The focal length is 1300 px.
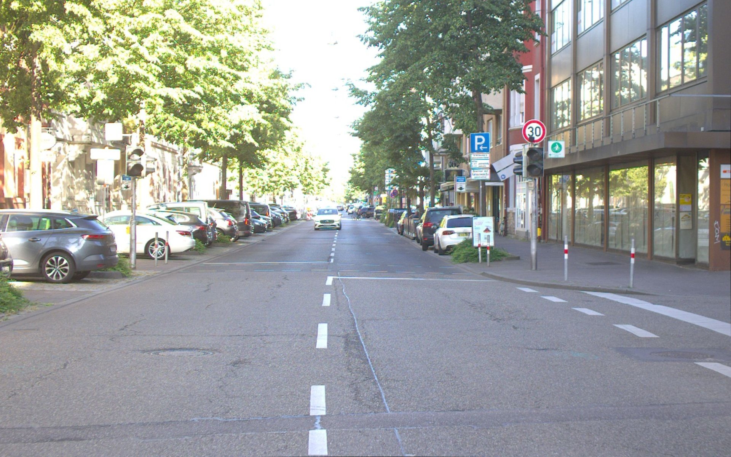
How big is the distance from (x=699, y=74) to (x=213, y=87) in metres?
16.7

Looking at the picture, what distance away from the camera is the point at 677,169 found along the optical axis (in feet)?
112

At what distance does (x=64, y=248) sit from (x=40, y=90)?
5530mm

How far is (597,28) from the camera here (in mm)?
45998

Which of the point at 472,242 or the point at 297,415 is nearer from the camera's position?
the point at 297,415

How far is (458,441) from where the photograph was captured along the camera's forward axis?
8.46 m

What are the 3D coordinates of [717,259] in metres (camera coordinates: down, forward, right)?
(0.82, 30.16, 8.21)

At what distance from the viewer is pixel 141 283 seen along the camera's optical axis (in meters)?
25.7

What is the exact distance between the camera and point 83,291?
22.8 metres

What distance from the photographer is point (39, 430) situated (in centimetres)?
879

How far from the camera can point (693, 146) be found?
95.0ft

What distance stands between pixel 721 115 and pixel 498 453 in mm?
22762

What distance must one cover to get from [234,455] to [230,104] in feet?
125

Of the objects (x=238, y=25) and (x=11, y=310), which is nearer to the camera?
(x=11, y=310)

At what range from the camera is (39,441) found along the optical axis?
842cm

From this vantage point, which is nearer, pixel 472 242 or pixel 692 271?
pixel 692 271

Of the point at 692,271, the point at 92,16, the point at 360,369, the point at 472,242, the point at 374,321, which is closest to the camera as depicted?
the point at 360,369

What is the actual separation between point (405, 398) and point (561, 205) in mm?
43923

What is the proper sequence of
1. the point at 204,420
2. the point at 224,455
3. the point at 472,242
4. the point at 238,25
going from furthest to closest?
1. the point at 238,25
2. the point at 472,242
3. the point at 204,420
4. the point at 224,455

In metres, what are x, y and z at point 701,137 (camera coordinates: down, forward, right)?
(-1.88, 28.54, 7.40)

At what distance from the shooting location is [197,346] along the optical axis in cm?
1389

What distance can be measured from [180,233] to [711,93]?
15.0 meters

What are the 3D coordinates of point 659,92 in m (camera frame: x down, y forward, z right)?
(-3.53, 35.27, 8.01)
